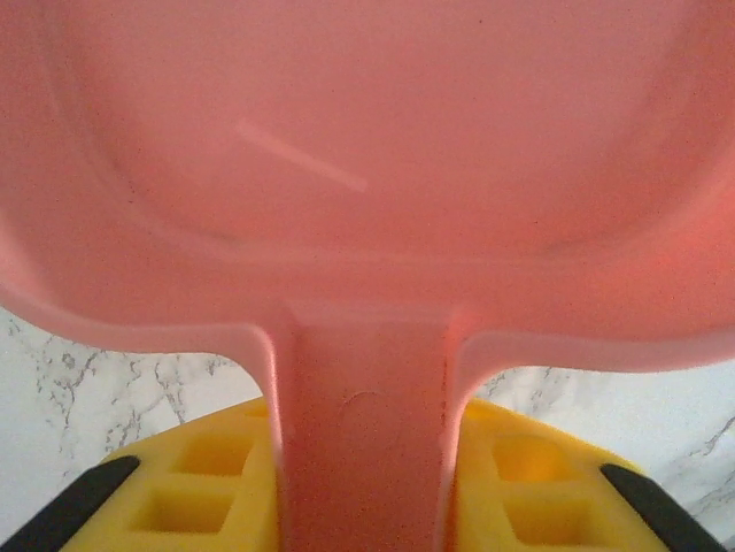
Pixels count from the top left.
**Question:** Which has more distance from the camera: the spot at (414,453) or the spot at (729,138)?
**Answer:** Probably the spot at (729,138).

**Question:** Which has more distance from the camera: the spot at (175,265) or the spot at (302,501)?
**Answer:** Probably the spot at (175,265).

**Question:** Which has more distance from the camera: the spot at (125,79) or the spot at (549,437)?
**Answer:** Probably the spot at (125,79).

